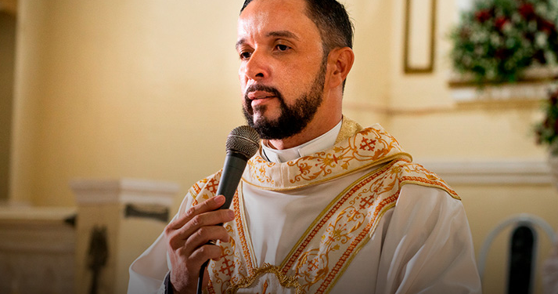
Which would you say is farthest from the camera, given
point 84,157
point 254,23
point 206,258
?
point 84,157

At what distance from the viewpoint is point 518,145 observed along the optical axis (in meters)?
4.93

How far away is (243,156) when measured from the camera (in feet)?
5.21

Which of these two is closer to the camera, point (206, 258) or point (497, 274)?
point (206, 258)

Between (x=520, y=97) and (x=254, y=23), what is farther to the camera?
(x=520, y=97)

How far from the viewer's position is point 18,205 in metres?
5.82

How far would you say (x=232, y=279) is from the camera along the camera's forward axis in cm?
179

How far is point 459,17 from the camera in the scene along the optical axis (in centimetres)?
522

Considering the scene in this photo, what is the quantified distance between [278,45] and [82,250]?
2.27 metres

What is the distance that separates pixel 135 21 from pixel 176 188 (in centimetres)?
229

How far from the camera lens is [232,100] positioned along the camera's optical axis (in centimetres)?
491

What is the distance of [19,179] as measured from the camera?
19.6 ft

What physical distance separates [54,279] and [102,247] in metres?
0.49

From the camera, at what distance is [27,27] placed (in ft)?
20.0

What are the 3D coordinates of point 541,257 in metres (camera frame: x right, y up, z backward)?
(1.77, -0.74, -4.61)

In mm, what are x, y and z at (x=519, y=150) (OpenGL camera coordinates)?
(1723, -22, -4922)

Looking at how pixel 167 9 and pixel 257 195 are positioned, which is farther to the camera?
pixel 167 9

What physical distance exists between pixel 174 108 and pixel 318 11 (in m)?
3.64

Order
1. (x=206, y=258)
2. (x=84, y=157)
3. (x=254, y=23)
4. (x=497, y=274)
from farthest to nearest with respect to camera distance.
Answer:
(x=84, y=157) > (x=497, y=274) > (x=254, y=23) > (x=206, y=258)

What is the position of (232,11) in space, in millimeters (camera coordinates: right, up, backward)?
(-334, 980, -5033)

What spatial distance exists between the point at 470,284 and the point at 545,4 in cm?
390

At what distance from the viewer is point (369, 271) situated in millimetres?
1685

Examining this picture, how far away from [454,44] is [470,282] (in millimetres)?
3782
